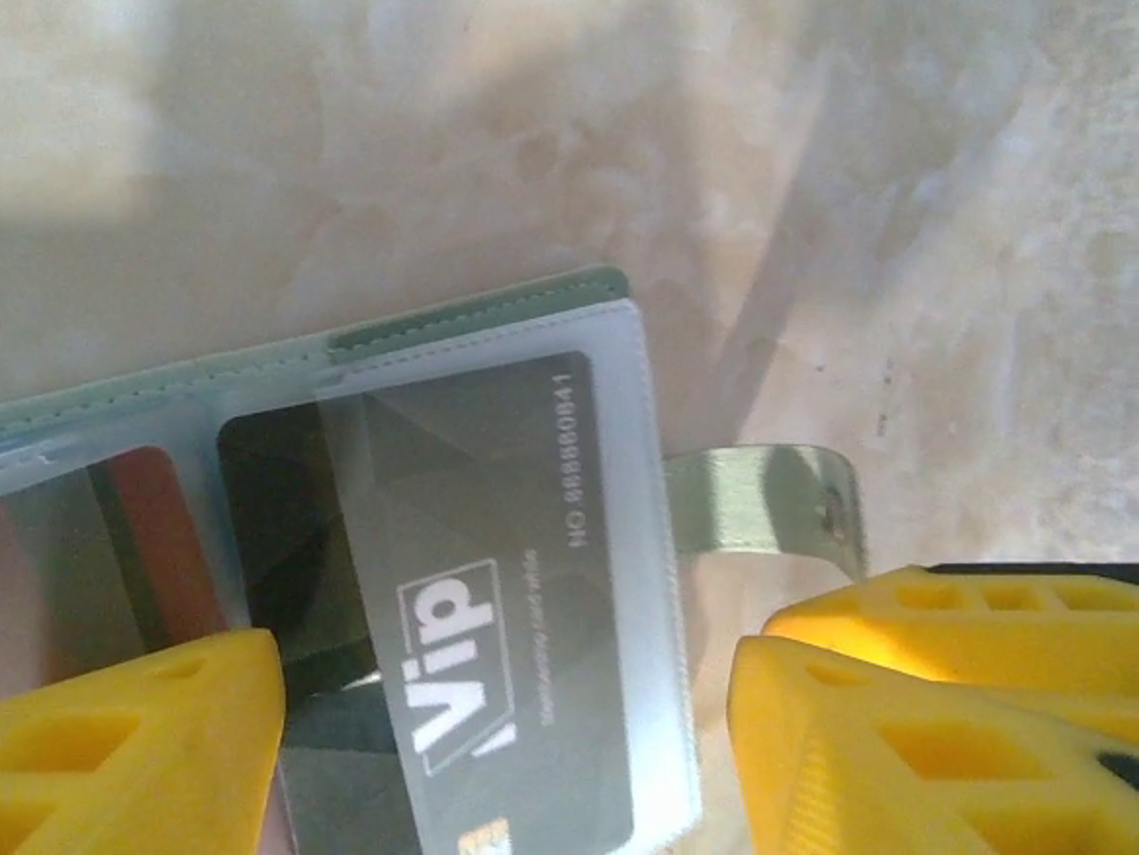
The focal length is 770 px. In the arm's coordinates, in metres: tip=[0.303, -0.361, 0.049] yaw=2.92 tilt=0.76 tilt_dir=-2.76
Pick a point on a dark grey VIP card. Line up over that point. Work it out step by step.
Dark grey VIP card: pixel (476, 584)
Going straight down, the gripper lands at: (426, 630)
Error right in the image ≈ 0.008 m
Error up in the image ≈ 0.006 m
Image right, in the arm's axes = (cos(yaw), sin(yaw)) = (cos(2.92), sin(2.92)) = (-0.976, 0.220)
Image up, in the arm's axes = (-sin(yaw), cos(yaw)) = (-0.220, -0.976)
Move = error right × image right + error up × image up = 0.008 × (-0.976, 0.220) + 0.006 × (-0.220, -0.976) = (-0.009, -0.004) m
Goal = tip + move = (0.303, -0.361) + (-0.009, -0.004) = (0.294, -0.365) m
Length of the move = √((-0.009)² + (-0.004)²) = 0.010 m
Lined up already (within 0.02 m)? 0.010 < 0.02, so yes
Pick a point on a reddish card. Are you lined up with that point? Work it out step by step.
Reddish card: pixel (151, 542)
Going straight down, the gripper lands at: (426, 630)
Error right in the image ≈ -0.034 m
Error up in the image ≈ 0.016 m
Image right, in the arm's axes = (cos(yaw), sin(yaw)) = (cos(2.92), sin(2.92)) = (-0.976, 0.220)
Image up, in the arm's axes = (-sin(yaw), cos(yaw)) = (-0.220, -0.976)
Move = error right × image right + error up × image up = -0.034 × (-0.976, 0.220) + 0.016 × (-0.220, -0.976) = (0.030, -0.023) m
Goal = tip + move = (0.303, -0.361) + (0.030, -0.023) = (0.333, -0.384) m
Length of the move = √(0.030² + (-0.023)²) = 0.038 m
Lined up (within 0.02 m)? 0.038 ≥ 0.02, so no
